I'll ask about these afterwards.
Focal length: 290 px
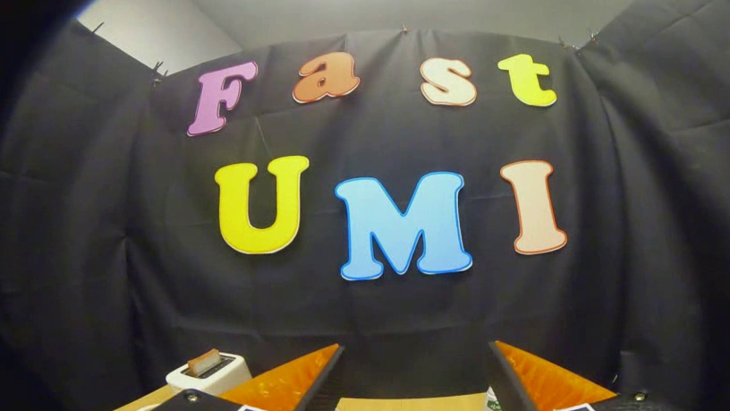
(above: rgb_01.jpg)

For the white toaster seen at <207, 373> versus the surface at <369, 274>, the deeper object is the surface at <369, 274>.
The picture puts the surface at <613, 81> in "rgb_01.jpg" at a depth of 63.6 cm.
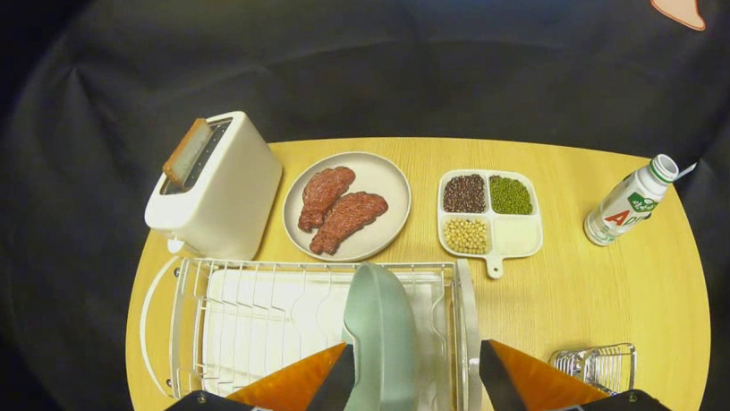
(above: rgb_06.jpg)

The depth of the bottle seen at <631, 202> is 25.3 cm.
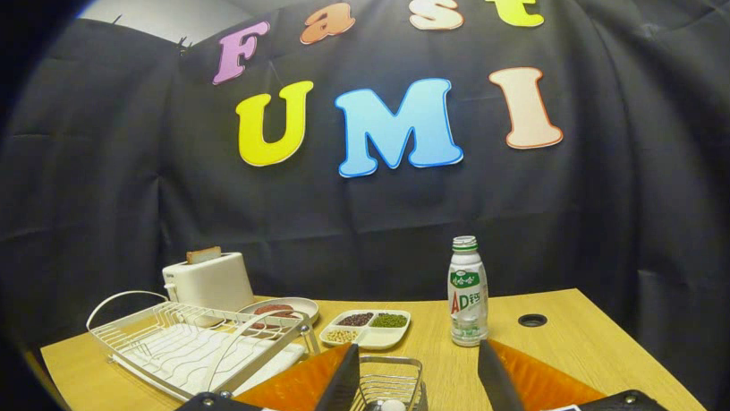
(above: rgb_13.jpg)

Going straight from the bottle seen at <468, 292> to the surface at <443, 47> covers 80.8 cm.
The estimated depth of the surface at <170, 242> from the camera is 97.3 cm.
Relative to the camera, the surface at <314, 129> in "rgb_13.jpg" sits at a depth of 85.2 cm.
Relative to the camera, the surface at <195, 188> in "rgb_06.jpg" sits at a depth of 33.1 cm.
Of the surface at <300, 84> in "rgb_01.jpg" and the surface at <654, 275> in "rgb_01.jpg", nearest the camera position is the surface at <654, 275> in "rgb_01.jpg".
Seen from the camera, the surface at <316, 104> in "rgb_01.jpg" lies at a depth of 83.0 cm.
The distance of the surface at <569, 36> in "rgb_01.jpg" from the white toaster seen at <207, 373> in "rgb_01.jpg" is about 175.7 cm.
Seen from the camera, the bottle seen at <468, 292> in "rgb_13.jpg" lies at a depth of 39.1 cm.
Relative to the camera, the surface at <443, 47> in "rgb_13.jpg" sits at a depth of 76.2 cm.
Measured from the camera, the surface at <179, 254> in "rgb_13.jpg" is 96.0 cm away.
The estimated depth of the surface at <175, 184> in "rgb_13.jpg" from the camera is 98.5 cm.
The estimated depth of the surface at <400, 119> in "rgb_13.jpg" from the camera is 78.6 cm.
